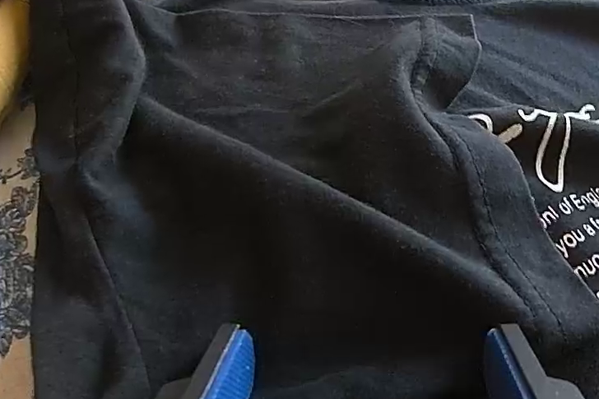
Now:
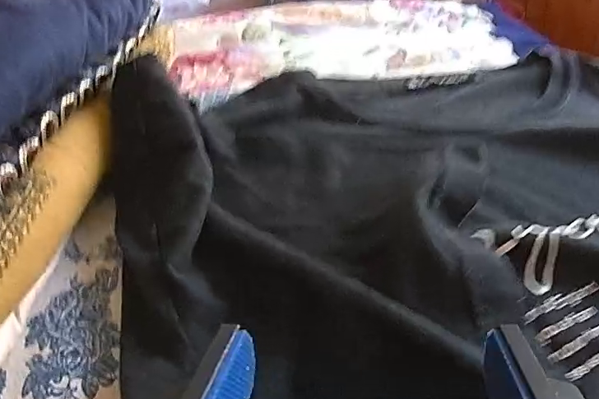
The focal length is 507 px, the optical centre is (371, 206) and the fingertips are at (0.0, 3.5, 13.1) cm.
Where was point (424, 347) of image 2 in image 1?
[406, 262]
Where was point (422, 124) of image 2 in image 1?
out of view
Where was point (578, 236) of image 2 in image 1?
[593, 122]
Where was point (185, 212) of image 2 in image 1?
[106, 107]
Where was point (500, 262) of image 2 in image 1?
[504, 151]
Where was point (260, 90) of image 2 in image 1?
out of view
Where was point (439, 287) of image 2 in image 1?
[429, 183]
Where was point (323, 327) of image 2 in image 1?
[277, 243]
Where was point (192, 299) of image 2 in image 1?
[112, 215]
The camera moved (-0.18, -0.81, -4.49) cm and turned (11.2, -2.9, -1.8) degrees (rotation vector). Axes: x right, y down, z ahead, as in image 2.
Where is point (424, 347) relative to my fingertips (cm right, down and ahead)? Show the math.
In image 1: (406, 262)
Lens distortion: too large to triangulate
Depth by eye ≈ 16.2 cm
Right of the camera = (x - centre x) · depth / focal length = (424 - 371) · 16.2 / 507 = 1.7 cm
Down from the camera = (y - centre y) · depth / focal length = (347 - 206) · 16.2 / 507 = 4.5 cm
Offset = (right, down, depth) - fingertips = (1.7, 4.5, 16.2) - (0.0, 3.5, 13.1) = (1.7, 1.0, 3.1) cm
Between the fingers? no
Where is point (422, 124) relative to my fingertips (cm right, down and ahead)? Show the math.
In image 1: out of view, so can't triangulate
Depth by eye ≈ 30.0 cm
Right of the camera = (x - centre x) · depth / focal length = (422 - 371) · 30.0 / 507 = 3.0 cm
Down from the camera = (y - centre y) · depth / focal length = (124 - 206) · 30.0 / 507 = -4.9 cm
Offset = (right, down, depth) - fingertips = (3.0, -4.9, 30.0) - (0.0, 3.5, 13.1) = (3.0, -8.4, 16.9) cm
Between the fingers? no
